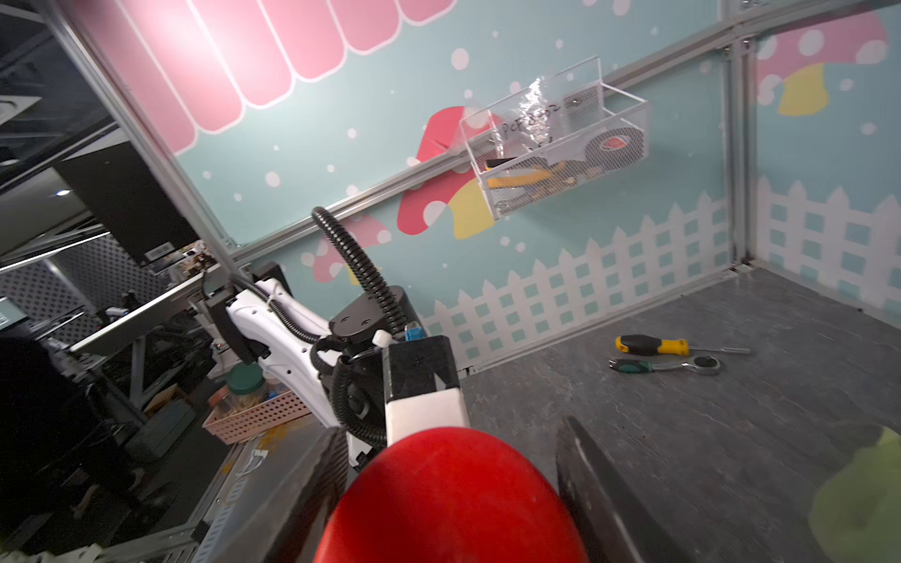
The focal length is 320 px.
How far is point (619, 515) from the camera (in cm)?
6.2
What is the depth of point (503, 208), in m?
0.512
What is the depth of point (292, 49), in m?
0.539
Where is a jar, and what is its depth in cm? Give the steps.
Pixel: (245, 382)
Opposite edges: (237, 365), (251, 407)
Span in pixels = sqrt((251 - 237)^2 + (407 - 365)^2) = 44 px
Actual span: about 11.0 cm
Depth = focal length * actual span / span in pixels = 320 * 11.0 / 44 = 80.0 cm
